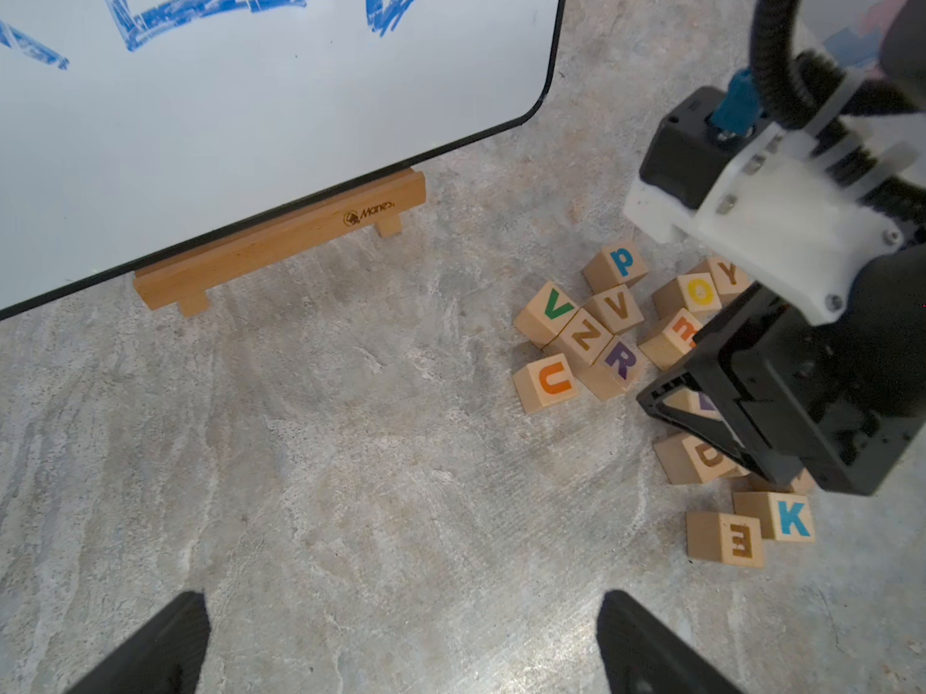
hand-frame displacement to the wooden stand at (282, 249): Left: 7.9 centimeters, up: 3.6 centimeters, forward: 20.6 centimeters
